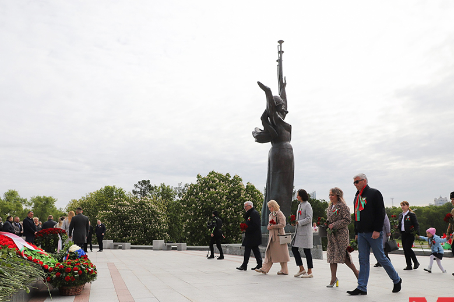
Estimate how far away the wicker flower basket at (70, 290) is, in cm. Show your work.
Edges: (59, 291), (83, 288)
Physical size ≈ 38.5 cm
Size in pixels = √((83 - 59)² + (291 - 288)²) = 24 px
Focal length ≈ 360 px
Depth = focal length · physical size / size in pixels = 360 · 38.5 / 24 = 577.5 cm
